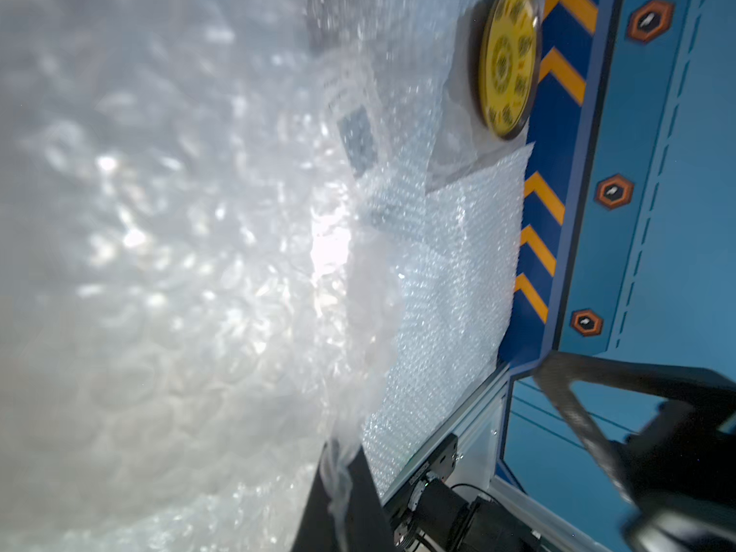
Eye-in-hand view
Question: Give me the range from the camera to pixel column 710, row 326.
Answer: About 46.4 centimetres.

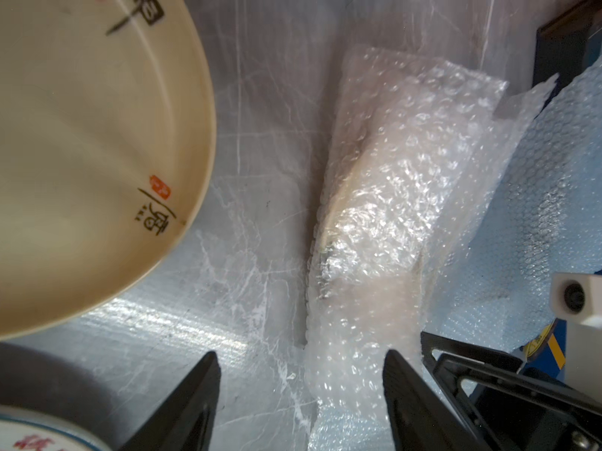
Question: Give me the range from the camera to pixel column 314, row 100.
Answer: About 14.6 centimetres.

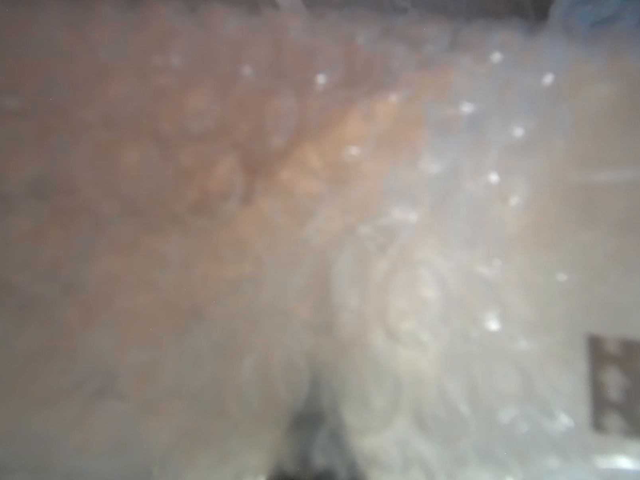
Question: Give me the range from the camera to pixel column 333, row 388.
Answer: About 8.2 centimetres.

